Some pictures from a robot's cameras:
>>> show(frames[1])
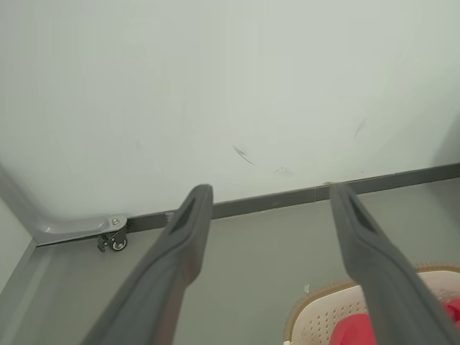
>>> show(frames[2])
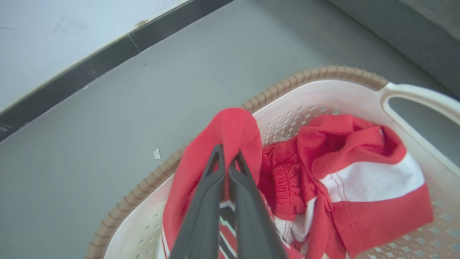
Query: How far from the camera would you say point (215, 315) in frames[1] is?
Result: About 56 cm from the camera.
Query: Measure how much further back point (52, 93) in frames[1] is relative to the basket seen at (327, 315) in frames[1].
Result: My estimate is 16 cm.
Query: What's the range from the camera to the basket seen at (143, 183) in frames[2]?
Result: The basket seen at (143, 183) in frames[2] sits about 12 cm away.
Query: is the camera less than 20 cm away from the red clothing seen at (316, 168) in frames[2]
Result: Yes.
